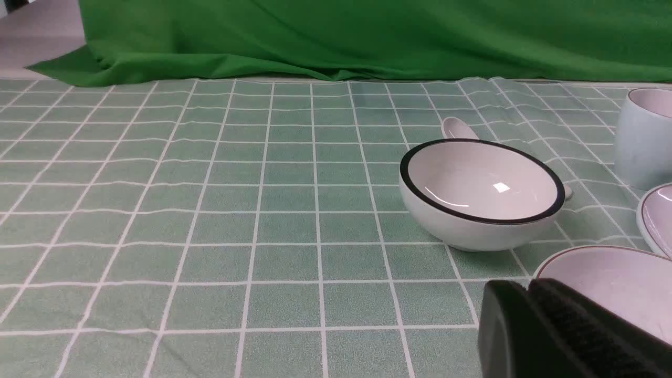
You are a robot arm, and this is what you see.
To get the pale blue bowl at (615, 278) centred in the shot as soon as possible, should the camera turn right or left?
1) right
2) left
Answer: 1
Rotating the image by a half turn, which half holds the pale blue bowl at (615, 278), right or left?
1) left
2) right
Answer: 1
